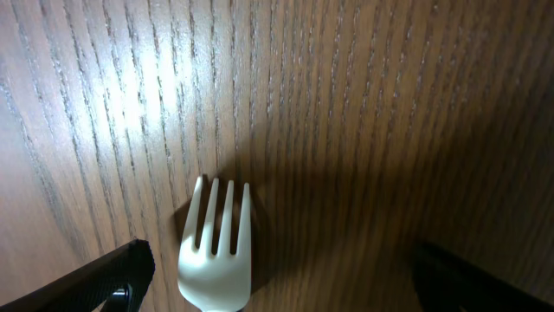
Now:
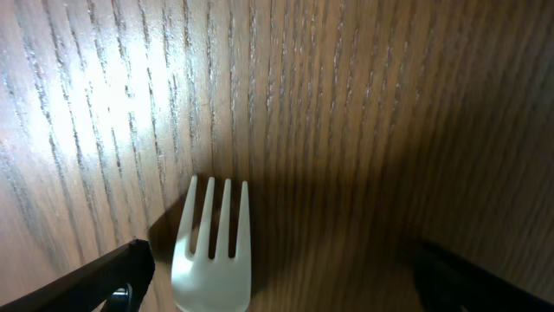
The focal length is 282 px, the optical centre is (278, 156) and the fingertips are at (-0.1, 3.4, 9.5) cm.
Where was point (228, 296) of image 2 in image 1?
[229, 291]
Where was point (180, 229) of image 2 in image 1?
[186, 226]
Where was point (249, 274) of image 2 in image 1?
[249, 271]
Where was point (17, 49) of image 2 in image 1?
[45, 59]
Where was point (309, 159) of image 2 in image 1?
[308, 164]
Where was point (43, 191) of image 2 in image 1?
[67, 185]
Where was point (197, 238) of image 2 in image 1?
[201, 236]
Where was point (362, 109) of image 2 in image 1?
[359, 118]
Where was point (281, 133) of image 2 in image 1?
[281, 138]
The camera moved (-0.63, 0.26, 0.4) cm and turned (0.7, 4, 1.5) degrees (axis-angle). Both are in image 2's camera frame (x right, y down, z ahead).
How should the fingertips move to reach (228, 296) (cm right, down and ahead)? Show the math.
In image 1: (229, 291)
Lens distortion: small
With the camera's turn undone = (229, 291) rotated by (-0.7, -4, -1.5) degrees = (212, 299)
Parallax in x = 212 - 228 = -16 px
Pixels from centre = 212 - 278 = -66 px
Depth = (focal length * move right - pixels from centre * move ahead) / parallax = (282 * (-0.63) - (-66) * 0.4) / (-16) = (-177.66 - (-26.4)) / (-16) = -151.26 / (-16) = 9.5 cm
Right of the camera = (x - centre x) * depth / focal length = (228 - 278) * 9.5 / 282 = -1.7 cm
Down from the camera = (y - centre y) * depth / focal length = (296 - 156) * 9.5 / 282 = 4.7 cm
From the fingertips = (right, down, depth) - fingertips = (-1.7, 4.7, 9.5) - (-0.1, 3.4, 9.5) = (-1.6, 1.3, 0.0) cm
Between the fingers? maybe
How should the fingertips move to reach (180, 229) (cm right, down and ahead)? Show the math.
In image 1: (186, 226)
Lens distortion: small
With the camera's turn undone = (186, 226) rotated by (-0.7, -4, -1.5) degrees = (165, 234)
Parallax in x = 165 - 180 = -15 px
Pixels from centre = 165 - 278 = -113 px
Depth = (focal length * move right - pixels from centre * move ahead) / parallax = (282 * (-0.63) - (-113) * 0.4) / (-15) = (-177.66 - (-45.2)) / (-15) = -132.46 / (-15) = 8.8 cm
Right of the camera = (x - centre x) * depth / focal length = (180 - 278) * 8.8 / 282 = -3.1 cm
Down from the camera = (y - centre y) * depth / focal length = (229 - 156) * 8.8 / 282 = 2.3 cm
From the fingertips = (right, down, depth) - fingertips = (-3.1, 2.3, 8.8) - (-0.1, 3.4, 9.5) = (-3.0, -1.1, -0.7) cm
Between the fingers? maybe
